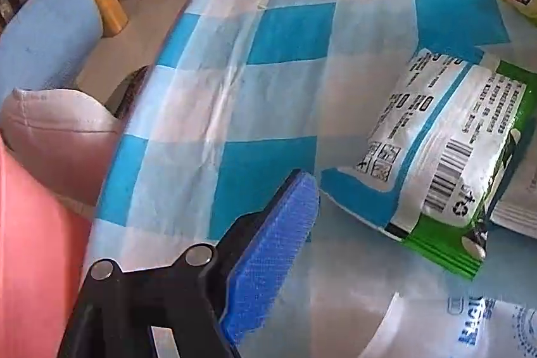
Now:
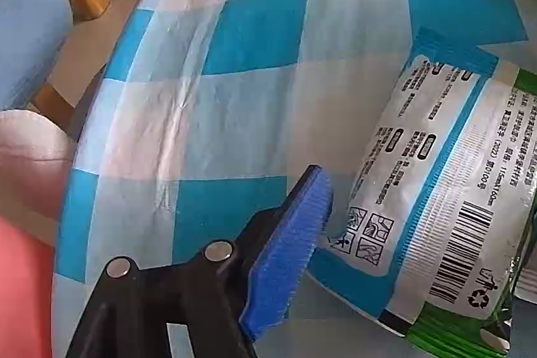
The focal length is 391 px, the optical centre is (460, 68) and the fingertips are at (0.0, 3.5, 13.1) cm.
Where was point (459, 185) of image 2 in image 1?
[448, 128]
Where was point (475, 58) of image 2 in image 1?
[465, 51]
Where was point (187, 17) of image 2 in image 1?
[231, 21]
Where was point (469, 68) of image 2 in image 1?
[460, 57]
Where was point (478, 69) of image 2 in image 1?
[467, 58]
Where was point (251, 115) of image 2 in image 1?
[289, 93]
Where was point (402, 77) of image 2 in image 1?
[410, 63]
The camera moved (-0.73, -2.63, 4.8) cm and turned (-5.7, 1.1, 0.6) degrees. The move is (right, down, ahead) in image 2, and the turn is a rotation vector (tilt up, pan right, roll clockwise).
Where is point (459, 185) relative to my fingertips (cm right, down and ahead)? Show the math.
Same point in image 1: (448, 128)
Lens distortion: small
Corrected for the turn = (448, 128) rotated by (5.7, -1.1, -0.6) degrees = (441, 89)
Disparity in y = 89 - 185 = -96 px
Pixels from centre = 89 - 68 = 21 px
Depth = (focal length * move down - pixels from centre * move ahead) / disparity = (391 * (-2.63) - 21 * 4.8) / (-96) = (-1028.33 - 100.8) / (-96) = -1129.13 / (-96) = 11.8 cm
Right of the camera: about 0.0 cm
Down from the camera: about 3.7 cm
From the fingertips = (right, down, depth) - fingertips = (0.0, 3.7, 11.8) - (0.0, 3.5, 13.1) = (0.0, 0.2, -1.3) cm
Is that point where the fingertips would close? yes
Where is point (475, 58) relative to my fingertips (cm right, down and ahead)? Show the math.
Same point in image 1: (465, 51)
Lens distortion: small
Corrected for the turn = (465, 51) rotated by (5.7, -1.1, -0.6) degrees = (457, 12)
Disparity in y = 12 - 58 = -46 px
Pixels from centre = 12 - 68 = -56 px
Depth = (focal length * move down - pixels from centre * move ahead) / disparity = (391 * (-2.63) - (-56) * 4.8) / (-46) = (-1028.33 - (-268.8)) / (-46) = -759.53 / (-46) = 16.5 cm
Right of the camera = (x - centre x) * depth / focal length = (475 - 460) * 16.5 / 391 = 0.6 cm
Down from the camera = (y - centre y) * depth / focal length = (58 - 68) * 16.5 / 391 = -0.4 cm
From the fingertips = (right, down, depth) - fingertips = (0.6, -0.4, 16.5) - (0.0, 3.5, 13.1) = (0.6, -3.9, 3.4) cm
Is that point where the fingertips would close? no
